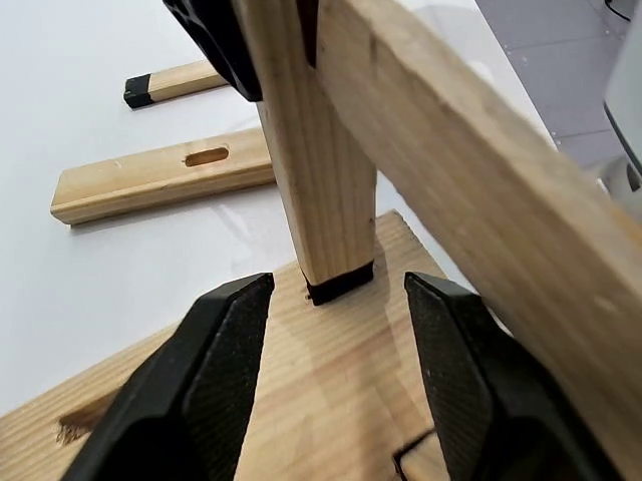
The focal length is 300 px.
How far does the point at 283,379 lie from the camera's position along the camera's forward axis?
0.497 ft

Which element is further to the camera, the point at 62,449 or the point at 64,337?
the point at 64,337

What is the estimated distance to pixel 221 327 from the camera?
6.6cm

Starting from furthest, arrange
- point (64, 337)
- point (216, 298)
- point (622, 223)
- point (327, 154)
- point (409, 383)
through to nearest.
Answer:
point (64, 337) > point (409, 383) > point (327, 154) > point (216, 298) > point (622, 223)

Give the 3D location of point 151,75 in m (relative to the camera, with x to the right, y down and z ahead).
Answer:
(-0.161, -0.166, 0.274)

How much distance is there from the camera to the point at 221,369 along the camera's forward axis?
0.208ft

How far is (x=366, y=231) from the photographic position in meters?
0.143

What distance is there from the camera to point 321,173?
0.365 ft

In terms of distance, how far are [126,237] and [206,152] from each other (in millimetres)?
85

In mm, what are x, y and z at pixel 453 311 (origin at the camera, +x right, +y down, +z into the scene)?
(27, 11, 68)

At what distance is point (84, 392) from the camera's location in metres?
0.156

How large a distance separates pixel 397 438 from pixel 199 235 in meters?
0.176

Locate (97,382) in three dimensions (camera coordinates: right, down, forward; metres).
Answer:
(-0.121, 0.063, 0.158)

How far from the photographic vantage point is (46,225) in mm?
232

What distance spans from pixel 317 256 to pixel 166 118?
0.225 meters

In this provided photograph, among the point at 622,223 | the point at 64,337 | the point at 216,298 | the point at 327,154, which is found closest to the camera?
the point at 622,223

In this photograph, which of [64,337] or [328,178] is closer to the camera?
[328,178]

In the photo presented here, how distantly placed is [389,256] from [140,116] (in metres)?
0.260

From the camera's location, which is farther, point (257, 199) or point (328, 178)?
point (257, 199)

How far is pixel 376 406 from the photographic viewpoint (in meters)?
0.143

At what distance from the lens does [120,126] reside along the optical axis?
0.270 meters

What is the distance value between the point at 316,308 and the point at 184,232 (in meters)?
0.120

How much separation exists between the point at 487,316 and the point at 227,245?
181 millimetres
